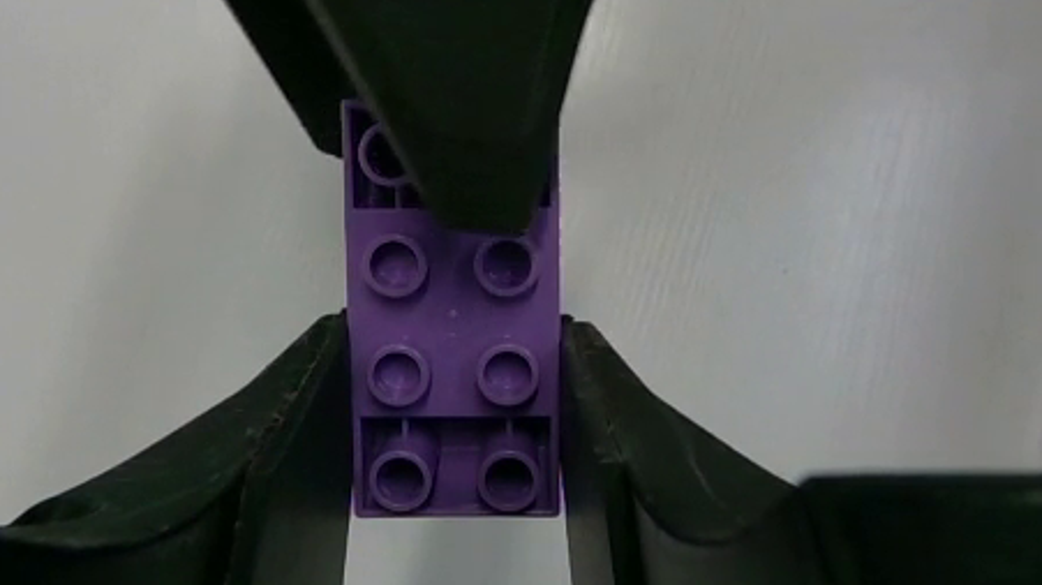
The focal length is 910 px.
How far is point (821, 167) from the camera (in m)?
0.40
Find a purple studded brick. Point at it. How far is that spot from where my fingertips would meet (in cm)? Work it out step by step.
Where the fingertips would meet: at (459, 342), depth ≈ 14.9 cm
Purple studded brick: at (453, 310), depth ≈ 13.1 cm
Forward = object depth - fingertip depth = 13.1 - 14.9 = -1.8 cm
Right of the fingertips ≈ 0.0 cm
Down from the fingertips ≈ -0.7 cm
Total distance = √(forward² + right² + down²) = √((-1.8)² + 0.0² + (-0.7)²) = 1.9 cm
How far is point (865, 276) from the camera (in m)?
0.39
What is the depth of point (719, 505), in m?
0.07
